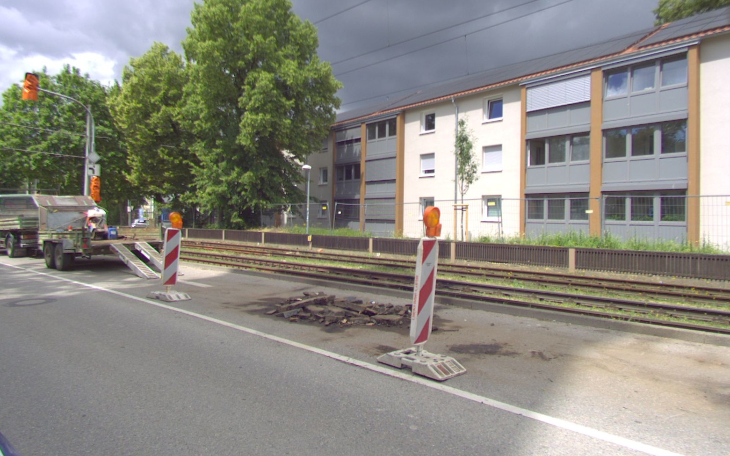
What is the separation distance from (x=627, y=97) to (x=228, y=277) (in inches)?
685

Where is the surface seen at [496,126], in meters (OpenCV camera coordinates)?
(6.93, -5.23, 24.50)

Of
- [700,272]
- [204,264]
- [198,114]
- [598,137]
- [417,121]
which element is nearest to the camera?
[700,272]

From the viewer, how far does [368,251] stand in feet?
61.9

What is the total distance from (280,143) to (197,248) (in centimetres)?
967

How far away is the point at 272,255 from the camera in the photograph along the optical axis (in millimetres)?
19076

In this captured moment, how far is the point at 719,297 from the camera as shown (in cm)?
879

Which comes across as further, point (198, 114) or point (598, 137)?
point (198, 114)

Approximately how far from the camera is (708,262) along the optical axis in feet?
35.7

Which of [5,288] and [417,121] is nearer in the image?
[5,288]

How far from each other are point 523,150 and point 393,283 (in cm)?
1439

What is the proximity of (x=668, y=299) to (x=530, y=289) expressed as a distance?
257 cm

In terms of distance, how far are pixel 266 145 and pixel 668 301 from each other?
85.8ft

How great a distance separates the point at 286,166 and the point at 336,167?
203 inches

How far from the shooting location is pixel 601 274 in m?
12.5

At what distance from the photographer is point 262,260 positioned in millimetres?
16045

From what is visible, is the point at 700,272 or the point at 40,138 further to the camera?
the point at 40,138

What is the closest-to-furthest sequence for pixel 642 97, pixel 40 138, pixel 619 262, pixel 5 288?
1. pixel 5 288
2. pixel 619 262
3. pixel 642 97
4. pixel 40 138

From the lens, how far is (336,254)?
18803mm

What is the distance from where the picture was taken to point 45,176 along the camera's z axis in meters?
38.9

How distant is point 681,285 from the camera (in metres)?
10.5

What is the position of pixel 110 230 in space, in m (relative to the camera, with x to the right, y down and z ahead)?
(-8.43, 0.08, 15.38)

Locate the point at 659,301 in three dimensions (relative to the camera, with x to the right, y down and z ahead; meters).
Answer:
(5.58, 1.35, 8.99)
